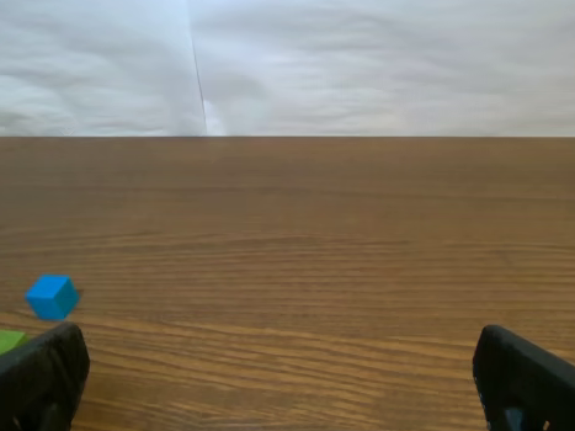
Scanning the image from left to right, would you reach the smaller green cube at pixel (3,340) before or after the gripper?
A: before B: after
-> A
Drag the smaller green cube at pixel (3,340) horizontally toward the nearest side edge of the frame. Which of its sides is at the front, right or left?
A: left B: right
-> A
